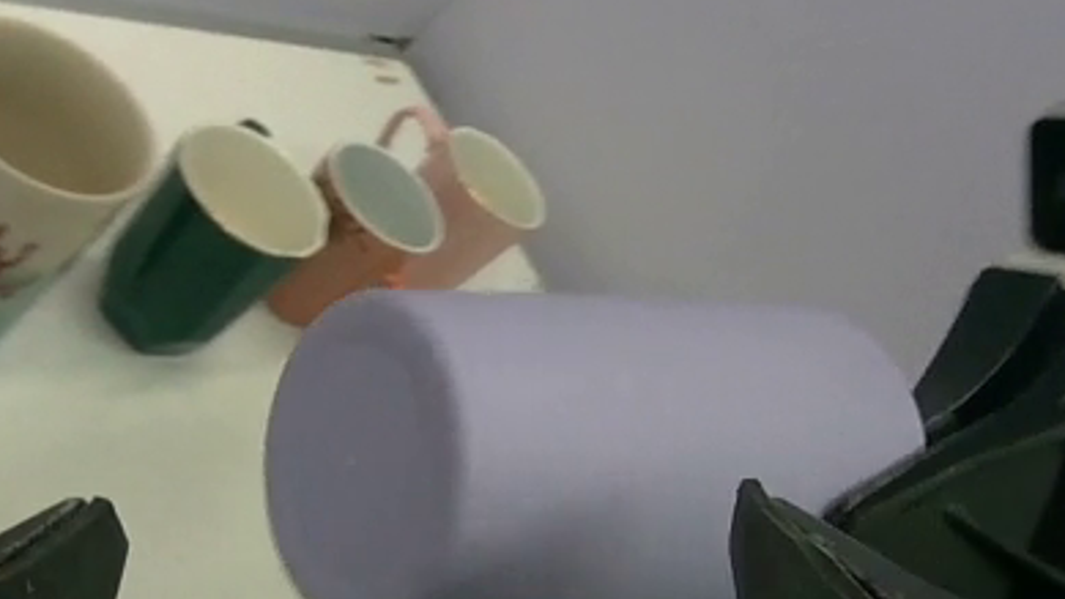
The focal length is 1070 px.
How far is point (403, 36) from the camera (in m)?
1.01
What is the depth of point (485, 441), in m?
0.17
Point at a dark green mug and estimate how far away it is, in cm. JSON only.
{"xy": [231, 217], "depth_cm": 52.2}
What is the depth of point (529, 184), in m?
0.74
